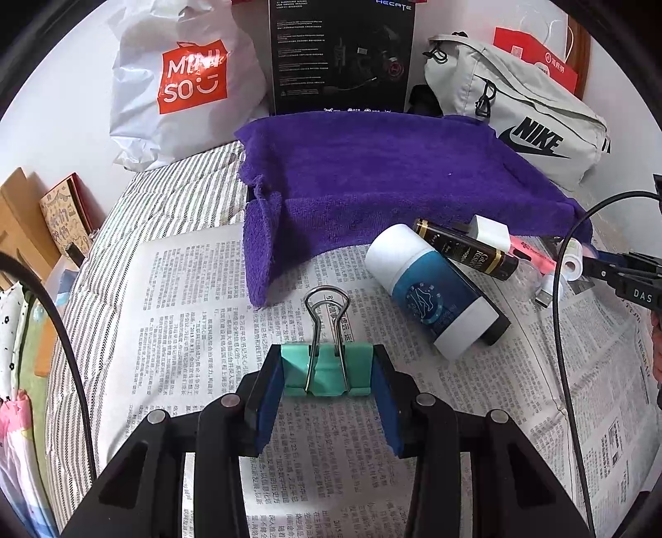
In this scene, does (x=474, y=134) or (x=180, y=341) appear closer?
(x=180, y=341)

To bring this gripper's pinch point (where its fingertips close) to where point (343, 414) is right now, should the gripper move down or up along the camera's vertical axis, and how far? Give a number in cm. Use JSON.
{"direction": "down", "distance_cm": 2.4}

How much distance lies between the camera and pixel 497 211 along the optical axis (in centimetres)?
16.1

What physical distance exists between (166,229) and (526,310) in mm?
298

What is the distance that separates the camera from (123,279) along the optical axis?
156mm

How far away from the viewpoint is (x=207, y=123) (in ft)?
0.793

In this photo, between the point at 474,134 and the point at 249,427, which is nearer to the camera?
the point at 249,427

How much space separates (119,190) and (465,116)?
53.8cm

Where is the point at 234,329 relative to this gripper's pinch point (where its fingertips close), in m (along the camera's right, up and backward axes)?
(-0.052, 0.012, -0.004)

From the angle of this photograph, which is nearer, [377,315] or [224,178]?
[377,315]

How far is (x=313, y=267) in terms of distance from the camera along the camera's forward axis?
0.161m

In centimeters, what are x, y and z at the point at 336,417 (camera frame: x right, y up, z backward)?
(0.4, -6.0, -10.7)

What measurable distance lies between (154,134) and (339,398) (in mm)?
354

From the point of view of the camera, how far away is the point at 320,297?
0.475 feet

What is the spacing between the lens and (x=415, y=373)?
0.392ft

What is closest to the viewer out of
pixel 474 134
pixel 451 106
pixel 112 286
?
pixel 112 286

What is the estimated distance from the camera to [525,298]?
0.145 metres

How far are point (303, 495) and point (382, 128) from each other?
361 mm

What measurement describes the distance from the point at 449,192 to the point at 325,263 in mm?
146

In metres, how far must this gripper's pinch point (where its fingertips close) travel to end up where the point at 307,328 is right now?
0.018

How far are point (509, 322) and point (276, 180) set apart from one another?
0.665 feet

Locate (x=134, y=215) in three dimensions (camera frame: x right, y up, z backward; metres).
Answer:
(-0.208, 0.078, -0.208)

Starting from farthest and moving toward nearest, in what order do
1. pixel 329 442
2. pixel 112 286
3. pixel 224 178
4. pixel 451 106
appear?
pixel 451 106 → pixel 224 178 → pixel 112 286 → pixel 329 442

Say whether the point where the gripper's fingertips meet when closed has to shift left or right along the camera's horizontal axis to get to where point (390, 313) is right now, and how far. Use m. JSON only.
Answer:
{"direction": "right", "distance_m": 0.036}

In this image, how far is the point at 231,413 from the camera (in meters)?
0.066

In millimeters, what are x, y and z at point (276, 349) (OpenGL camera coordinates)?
(-22, -26, -106)

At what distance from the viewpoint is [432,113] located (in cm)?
36.6
